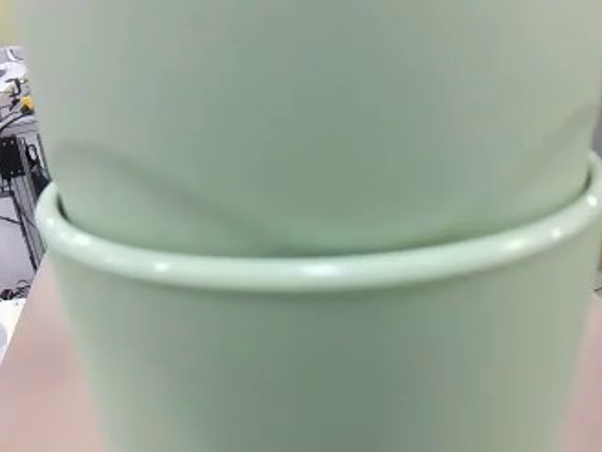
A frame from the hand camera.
- Say whether the surface at (107, 273) is located less than 0.15 meters from the camera that shot this. Answer yes or no.
- yes
- Can you estimate how far the surface at (107, 273) is from the surface at (559, 260)? Tell me briefly.
- Looks like 0.048 meters.
- For this image, determine the depth of the surface at (559, 260). Tell me briefly.
- Depth: 0.067 meters.
- What's the distance to the surface at (410, 224) from the camera position? Tell me briefly.
- 0.062 meters, roughly.
- What's the 3D distance the surface at (498, 125) to the surface at (129, 147)? Tell me briefly.
- Approximately 0.036 meters.
- The surface at (531, 46) — depth? Answer in a sentence.
- It's about 0.059 meters away.
- Let me know the depth of the surface at (498, 125). Tell me briefly.
- 0.061 meters or so.
